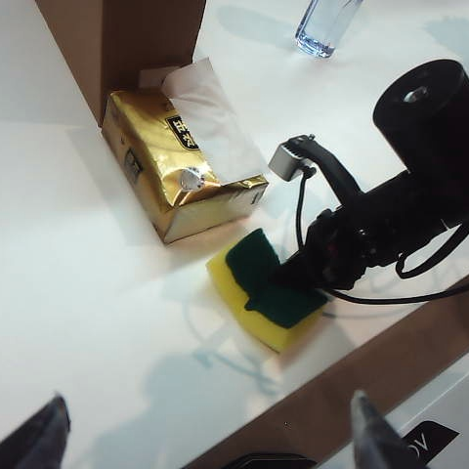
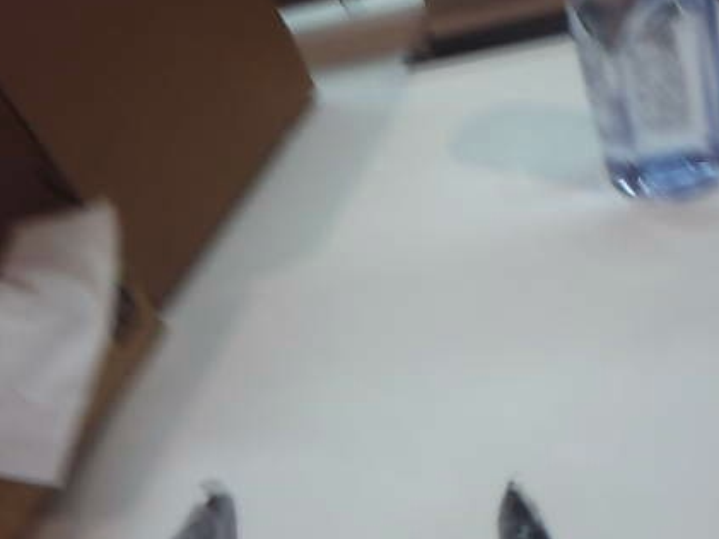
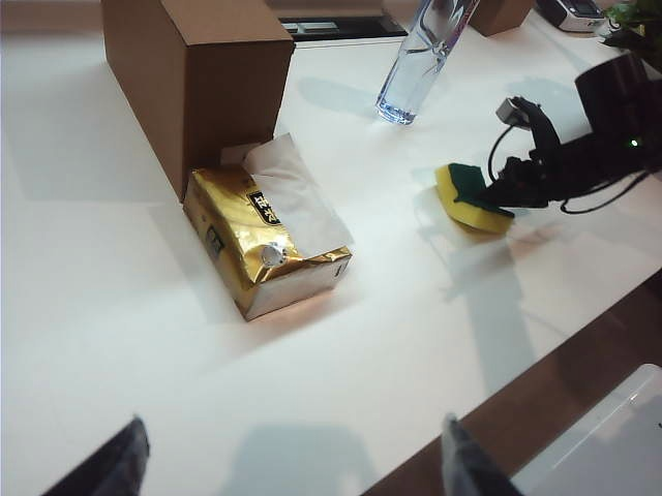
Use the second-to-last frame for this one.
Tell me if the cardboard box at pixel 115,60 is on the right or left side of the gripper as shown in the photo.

Left

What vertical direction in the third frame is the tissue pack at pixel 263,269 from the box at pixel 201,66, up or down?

Down

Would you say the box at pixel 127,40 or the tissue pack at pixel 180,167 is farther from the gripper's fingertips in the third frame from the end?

The box

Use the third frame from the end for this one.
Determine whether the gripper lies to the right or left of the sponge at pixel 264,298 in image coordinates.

Left

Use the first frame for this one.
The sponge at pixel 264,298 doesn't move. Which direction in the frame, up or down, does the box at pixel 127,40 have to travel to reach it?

Down

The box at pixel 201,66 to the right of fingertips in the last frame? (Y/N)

N

